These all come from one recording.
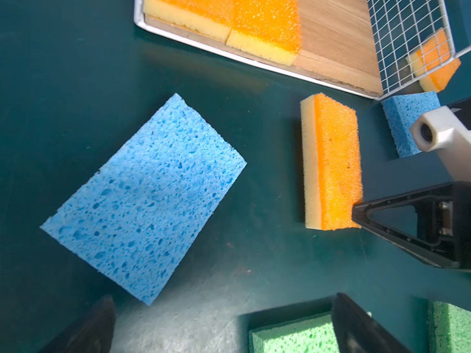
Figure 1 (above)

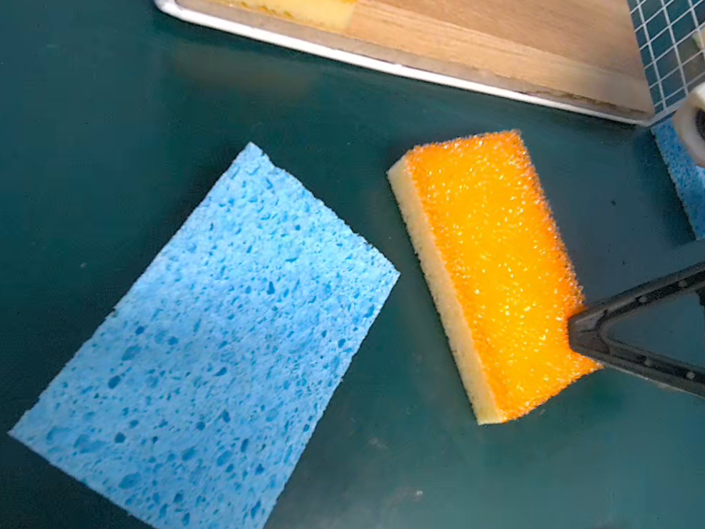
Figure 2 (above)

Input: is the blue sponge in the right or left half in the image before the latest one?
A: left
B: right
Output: A: left
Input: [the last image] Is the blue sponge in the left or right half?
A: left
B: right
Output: A: left
